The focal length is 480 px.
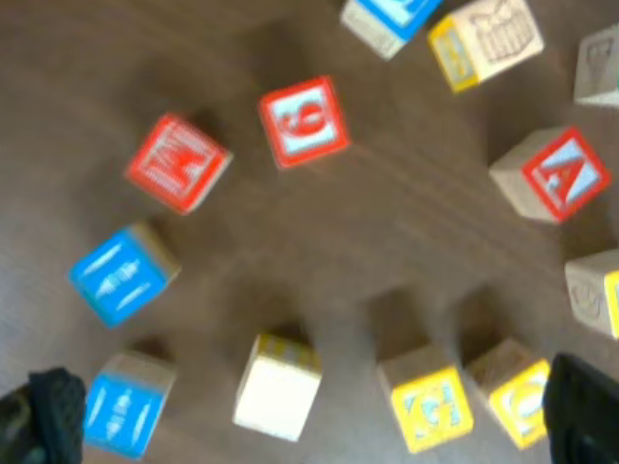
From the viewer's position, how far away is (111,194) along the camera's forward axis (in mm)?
226

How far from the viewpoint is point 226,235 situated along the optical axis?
23.3 cm

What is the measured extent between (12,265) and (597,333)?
0.965 ft

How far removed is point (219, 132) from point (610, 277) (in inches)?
7.43

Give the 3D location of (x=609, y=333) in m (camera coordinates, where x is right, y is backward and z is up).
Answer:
(0.136, -0.220, -0.046)

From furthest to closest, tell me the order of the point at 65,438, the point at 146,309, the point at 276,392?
the point at 146,309 → the point at 276,392 → the point at 65,438

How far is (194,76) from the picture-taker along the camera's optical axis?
0.733 feet

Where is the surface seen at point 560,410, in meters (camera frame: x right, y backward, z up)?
(0.047, -0.091, -0.033)

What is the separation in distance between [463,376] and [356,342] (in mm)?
57

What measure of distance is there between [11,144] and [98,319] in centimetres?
9.4

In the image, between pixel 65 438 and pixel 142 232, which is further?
pixel 142 232

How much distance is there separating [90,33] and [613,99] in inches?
9.69

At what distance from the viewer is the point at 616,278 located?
0.21m

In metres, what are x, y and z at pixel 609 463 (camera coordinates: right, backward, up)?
(0.051, -0.082, -0.039)

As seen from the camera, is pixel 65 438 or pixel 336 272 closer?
pixel 65 438

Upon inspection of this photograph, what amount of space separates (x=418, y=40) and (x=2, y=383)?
0.26m

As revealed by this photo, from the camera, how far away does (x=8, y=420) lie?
0.07 meters

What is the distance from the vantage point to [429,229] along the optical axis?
0.24 m

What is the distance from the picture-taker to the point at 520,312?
0.803ft

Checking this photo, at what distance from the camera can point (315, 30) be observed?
0.23 m

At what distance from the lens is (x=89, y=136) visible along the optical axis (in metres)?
0.22

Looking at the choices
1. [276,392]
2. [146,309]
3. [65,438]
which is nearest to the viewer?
[65,438]
